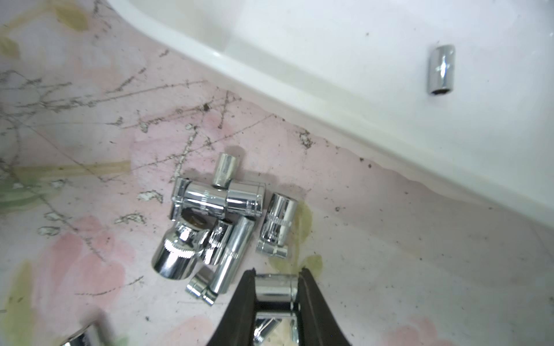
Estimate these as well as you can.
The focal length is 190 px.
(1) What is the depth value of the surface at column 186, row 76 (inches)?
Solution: 5.3 in
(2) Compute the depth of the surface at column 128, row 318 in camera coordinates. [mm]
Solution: 127 mm
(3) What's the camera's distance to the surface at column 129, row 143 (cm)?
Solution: 13.4 cm
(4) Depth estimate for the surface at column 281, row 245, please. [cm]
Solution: 12.0 cm
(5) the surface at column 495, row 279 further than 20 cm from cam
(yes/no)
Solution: no
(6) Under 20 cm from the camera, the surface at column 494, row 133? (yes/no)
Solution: yes
